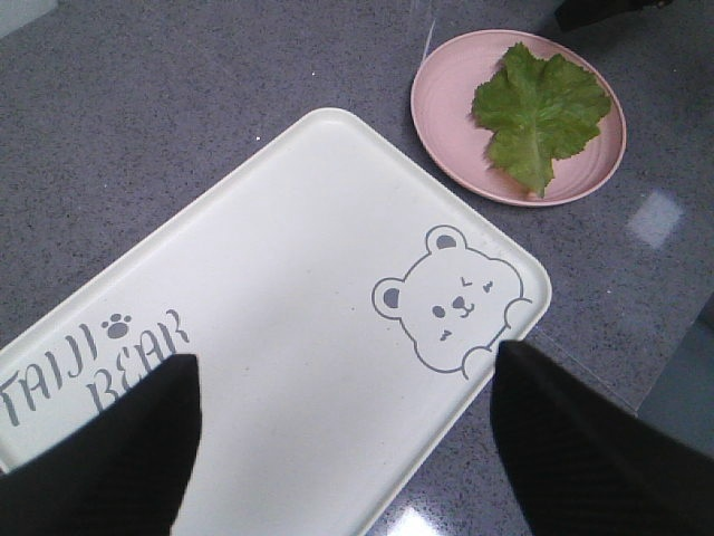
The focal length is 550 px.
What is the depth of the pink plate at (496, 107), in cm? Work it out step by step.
Real span ≈ 19.8 cm
Endpoints: (420, 69), (616, 168)
Span in the image = √((616 − 420)² + (168 − 69)²) = 220 px
Distance = focal length × real span ÷ span in the image = 550 × 19.8 ÷ 220 = 49.5 cm
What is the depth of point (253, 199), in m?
0.470
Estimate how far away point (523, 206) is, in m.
0.493
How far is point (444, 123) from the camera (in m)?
0.518
